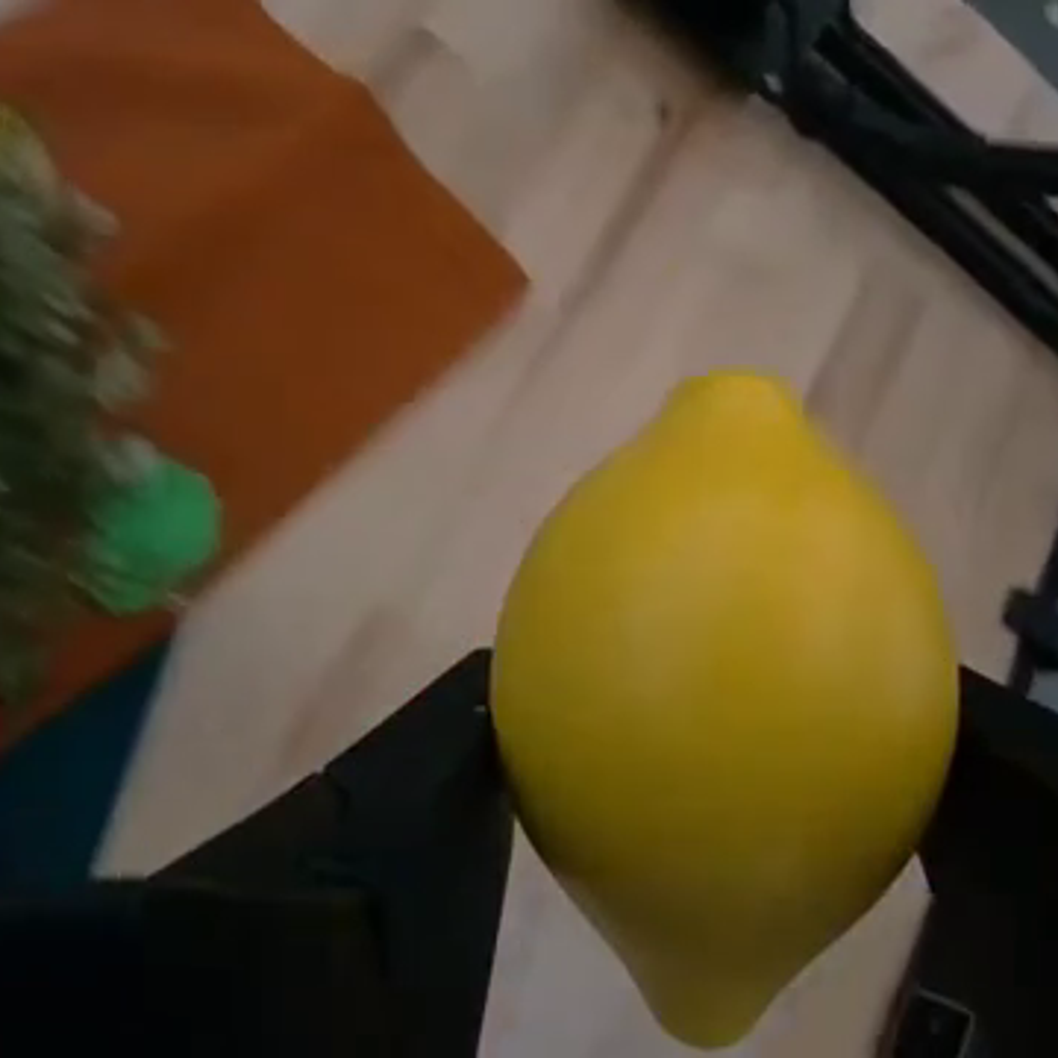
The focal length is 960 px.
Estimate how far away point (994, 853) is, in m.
0.08
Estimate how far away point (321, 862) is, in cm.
6.0
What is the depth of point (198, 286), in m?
0.40
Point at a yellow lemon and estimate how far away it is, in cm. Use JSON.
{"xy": [724, 692], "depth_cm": 7.9}
